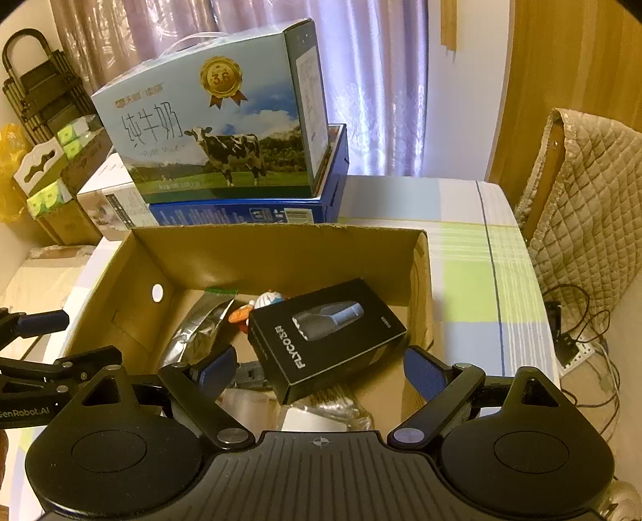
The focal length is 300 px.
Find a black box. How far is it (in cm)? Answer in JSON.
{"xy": [325, 341], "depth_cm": 24.6}
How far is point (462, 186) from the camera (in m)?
0.474
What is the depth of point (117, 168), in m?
0.423
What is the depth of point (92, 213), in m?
0.438
